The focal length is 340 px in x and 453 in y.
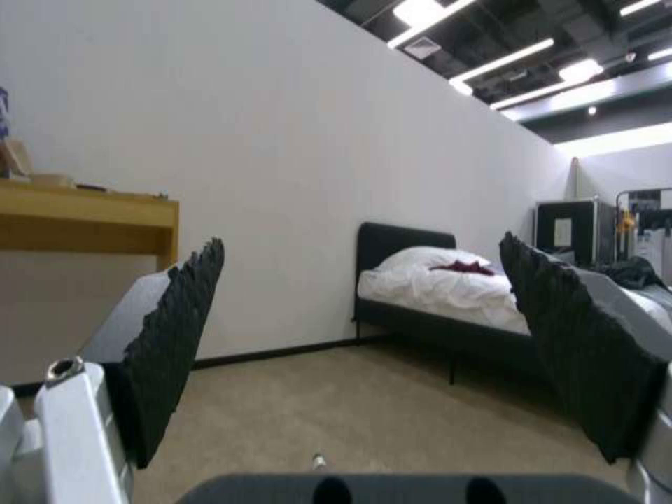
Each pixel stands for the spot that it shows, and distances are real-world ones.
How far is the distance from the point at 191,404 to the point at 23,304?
93.5cm

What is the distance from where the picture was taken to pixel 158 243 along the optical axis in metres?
1.928

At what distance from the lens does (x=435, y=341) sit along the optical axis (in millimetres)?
2410

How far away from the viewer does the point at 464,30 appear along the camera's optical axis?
236.78 inches

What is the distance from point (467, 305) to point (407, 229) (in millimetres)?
1310

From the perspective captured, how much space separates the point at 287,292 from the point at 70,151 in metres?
1.465

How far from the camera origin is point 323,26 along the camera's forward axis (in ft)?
9.088

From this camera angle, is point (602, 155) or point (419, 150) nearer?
point (419, 150)

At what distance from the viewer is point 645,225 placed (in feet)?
14.469

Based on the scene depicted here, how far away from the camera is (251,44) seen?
240.4 centimetres

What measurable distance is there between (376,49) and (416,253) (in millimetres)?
1438

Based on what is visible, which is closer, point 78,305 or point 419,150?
point 78,305

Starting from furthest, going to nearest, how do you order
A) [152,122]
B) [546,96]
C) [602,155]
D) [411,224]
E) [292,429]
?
1. [546,96]
2. [602,155]
3. [411,224]
4. [152,122]
5. [292,429]

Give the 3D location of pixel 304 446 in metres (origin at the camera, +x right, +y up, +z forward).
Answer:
(-0.138, -0.625, 1.452)

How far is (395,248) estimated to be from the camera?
3256 millimetres

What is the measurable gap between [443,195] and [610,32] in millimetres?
4596

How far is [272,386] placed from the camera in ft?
6.769

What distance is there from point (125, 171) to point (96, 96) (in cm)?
32.2

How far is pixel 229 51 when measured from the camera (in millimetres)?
2307

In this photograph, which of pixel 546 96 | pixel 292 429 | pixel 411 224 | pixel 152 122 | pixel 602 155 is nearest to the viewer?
pixel 292 429

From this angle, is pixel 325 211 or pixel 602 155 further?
pixel 602 155

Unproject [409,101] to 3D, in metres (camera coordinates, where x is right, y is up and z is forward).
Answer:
(0.724, 1.122, 3.399)

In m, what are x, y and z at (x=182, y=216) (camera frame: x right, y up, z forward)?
(-0.976, 0.166, 2.145)
